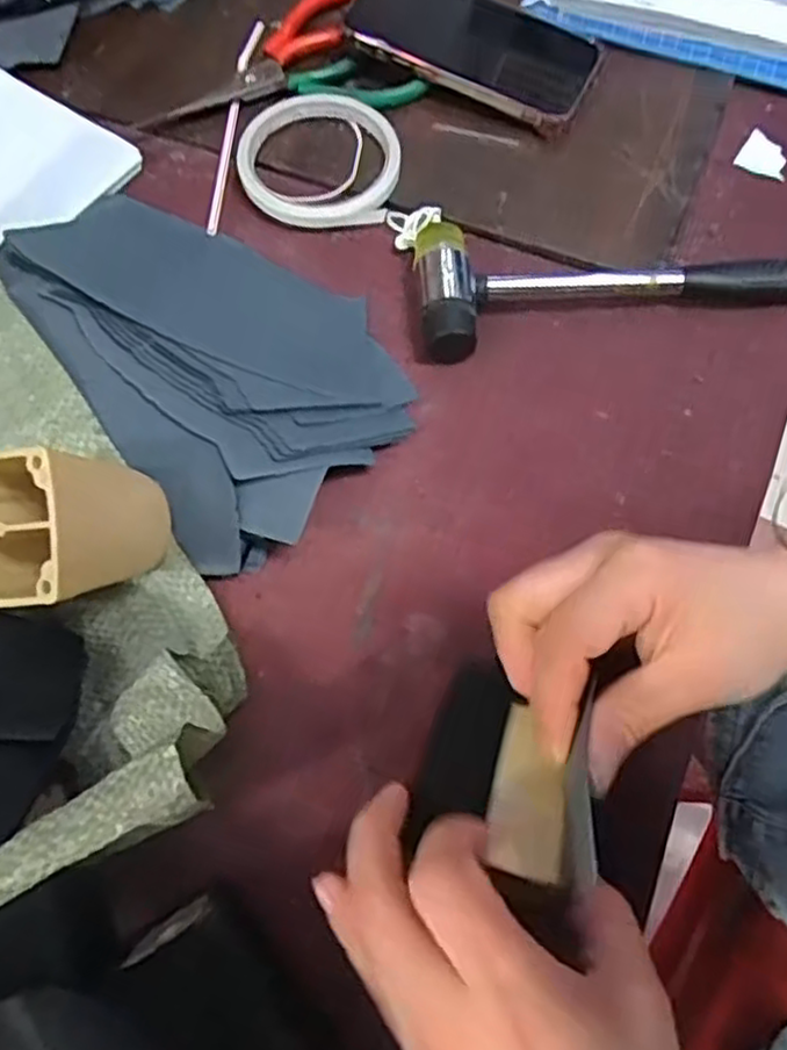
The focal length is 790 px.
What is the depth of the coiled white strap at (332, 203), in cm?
45.2
